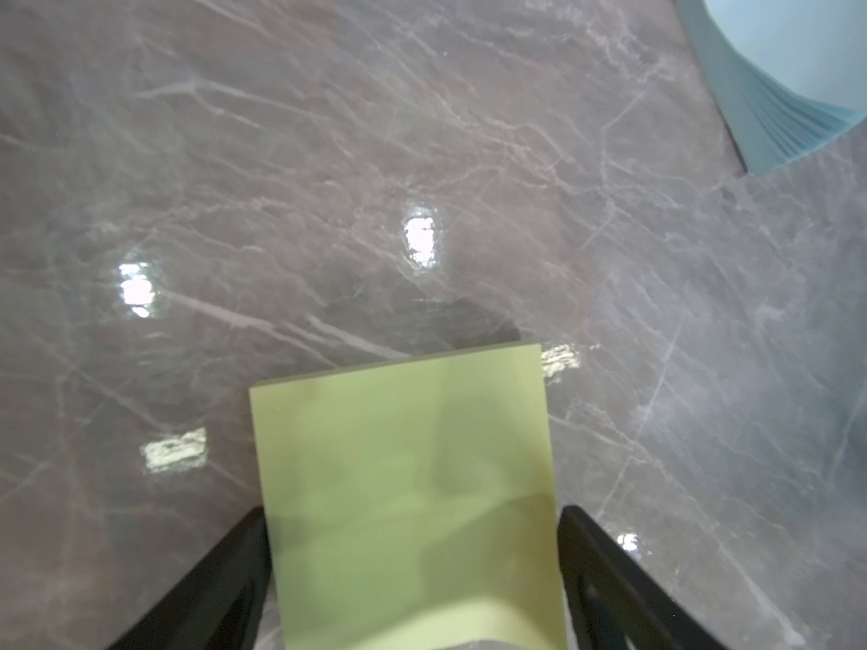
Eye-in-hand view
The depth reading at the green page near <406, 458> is 92 millimeters.
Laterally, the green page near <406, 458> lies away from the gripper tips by 3 millimeters left.
